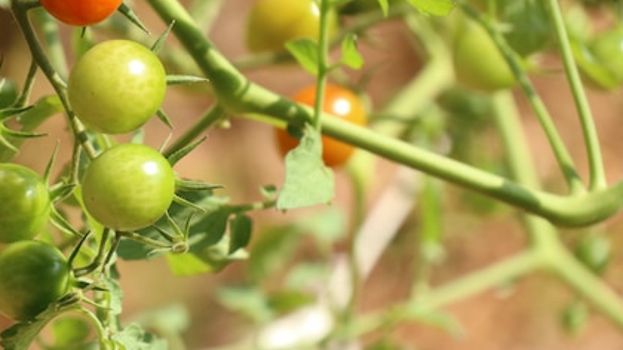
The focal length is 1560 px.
The thick green stem at (554,3) — depth?
49.4 centimetres
How far away does the surface at (88,101) sit from the point where this was shot?
38.7 centimetres
Which has more distance from the camera: the surface at (515,15) or the green tomato in background at (116,86)?
The surface at (515,15)
I want to know how far the surface at (2,175) is from the camera.
39.9 centimetres
Guess how far the surface at (180,218) is from the lens.
44.6 centimetres
